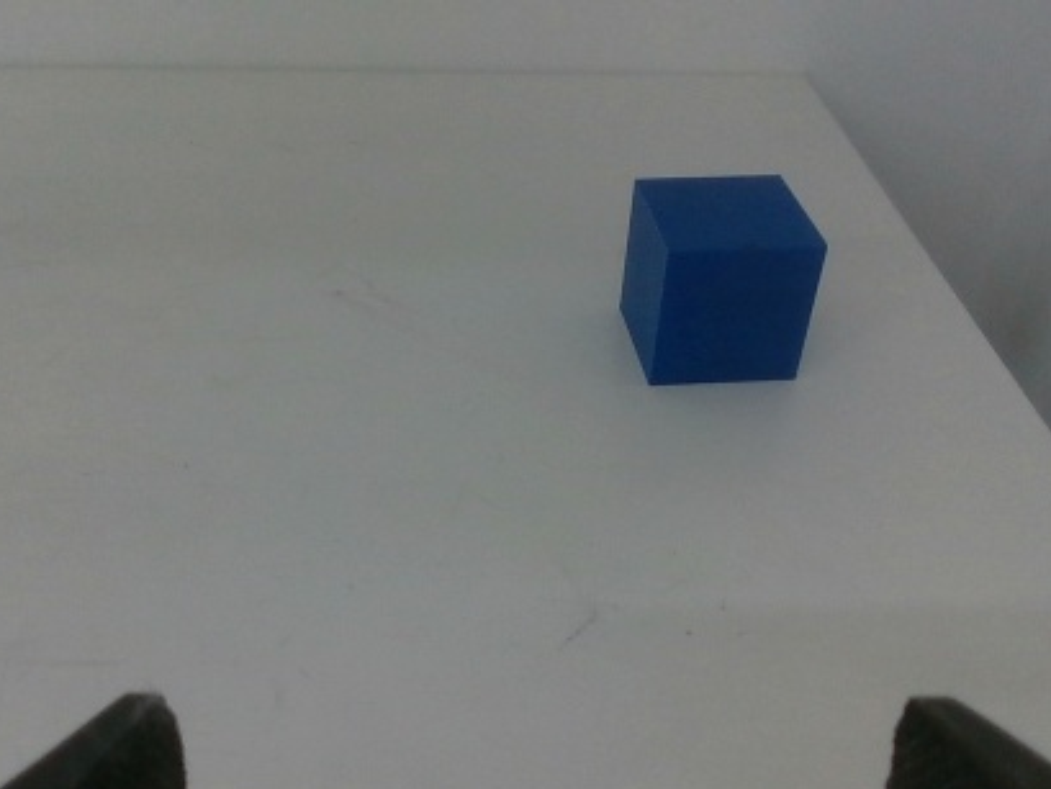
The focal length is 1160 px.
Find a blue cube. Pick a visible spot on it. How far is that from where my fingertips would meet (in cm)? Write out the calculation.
Where the fingertips would meet: pixel (535, 782), depth ≈ 11.9 cm
Blue cube: pixel (718, 276), depth ≈ 35.8 cm
Ahead = object depth − fingertip depth = 35.8 − 11.9 = 23.9 cm
Right of the fingertips ≈ 7.1 cm
Down from the fingertips ≈ -9.1 cm
Total distance = √(ahead² + right² + down²) = √(23.9² + 7.1² + (-9.1)²) = 26.5 cm
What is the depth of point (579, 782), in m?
0.264
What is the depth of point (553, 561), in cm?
32.0
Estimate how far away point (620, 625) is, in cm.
30.2
